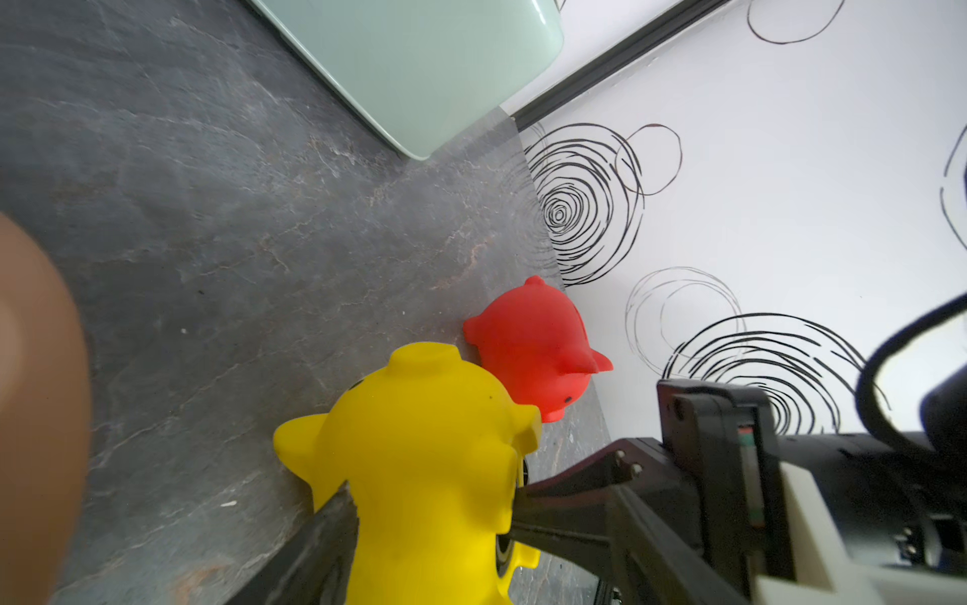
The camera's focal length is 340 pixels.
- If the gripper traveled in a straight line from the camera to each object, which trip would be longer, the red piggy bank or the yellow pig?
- The red piggy bank.
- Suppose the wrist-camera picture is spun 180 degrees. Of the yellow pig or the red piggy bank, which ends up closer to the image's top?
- The yellow pig.
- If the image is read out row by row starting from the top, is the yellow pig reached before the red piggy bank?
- No.
